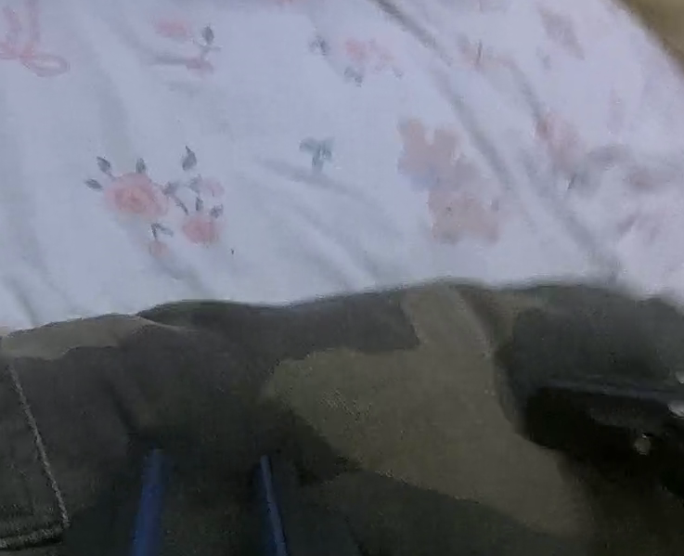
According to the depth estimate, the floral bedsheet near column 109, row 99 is 22.2cm from the camera.
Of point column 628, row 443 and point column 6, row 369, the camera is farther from point column 628, row 443.
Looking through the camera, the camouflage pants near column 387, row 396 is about 15.2cm away.
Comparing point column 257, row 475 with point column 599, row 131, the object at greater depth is point column 599, row 131.
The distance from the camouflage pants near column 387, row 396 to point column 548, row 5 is 45.1cm.
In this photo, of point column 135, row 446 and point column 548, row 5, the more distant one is point column 548, row 5.
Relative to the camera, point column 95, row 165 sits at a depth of 20.3cm.
